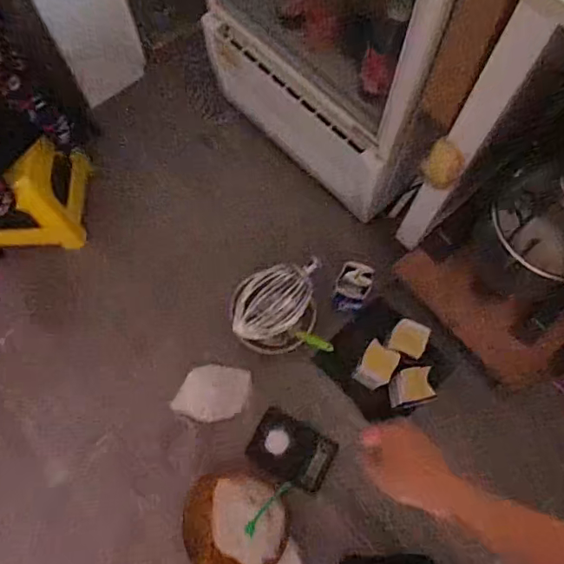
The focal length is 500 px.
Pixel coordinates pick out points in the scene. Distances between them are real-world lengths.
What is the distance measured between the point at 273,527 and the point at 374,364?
0.439 meters

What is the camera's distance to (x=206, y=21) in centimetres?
130.5

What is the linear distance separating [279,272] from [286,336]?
6.30 inches

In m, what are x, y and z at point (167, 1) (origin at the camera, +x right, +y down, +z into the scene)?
(-0.350, -0.854, 1.524)

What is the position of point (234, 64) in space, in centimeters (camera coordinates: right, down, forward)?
(-12.6, -58.1, 133.9)

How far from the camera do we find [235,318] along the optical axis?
49.54 inches

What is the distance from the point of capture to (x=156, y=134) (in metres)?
1.696

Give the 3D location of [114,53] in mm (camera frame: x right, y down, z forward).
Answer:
(-512, -701, 1535)

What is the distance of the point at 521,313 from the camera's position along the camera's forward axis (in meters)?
1.270

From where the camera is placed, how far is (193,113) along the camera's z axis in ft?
5.607

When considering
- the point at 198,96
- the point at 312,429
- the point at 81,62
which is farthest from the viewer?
the point at 198,96

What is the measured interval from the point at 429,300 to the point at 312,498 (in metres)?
0.613

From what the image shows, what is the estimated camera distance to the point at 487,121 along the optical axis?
861mm

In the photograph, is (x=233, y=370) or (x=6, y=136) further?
(x=233, y=370)

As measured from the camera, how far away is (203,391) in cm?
126.7

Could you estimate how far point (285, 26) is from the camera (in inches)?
46.07

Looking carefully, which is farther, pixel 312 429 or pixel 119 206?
pixel 119 206

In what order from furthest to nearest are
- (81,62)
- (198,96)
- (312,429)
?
(198,96) > (81,62) > (312,429)

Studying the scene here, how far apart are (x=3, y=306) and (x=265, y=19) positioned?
1025 mm

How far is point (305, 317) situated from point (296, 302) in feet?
0.146

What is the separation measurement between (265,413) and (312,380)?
0.145 metres

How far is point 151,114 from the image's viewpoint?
165.8cm

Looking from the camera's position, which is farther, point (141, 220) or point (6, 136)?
point (141, 220)
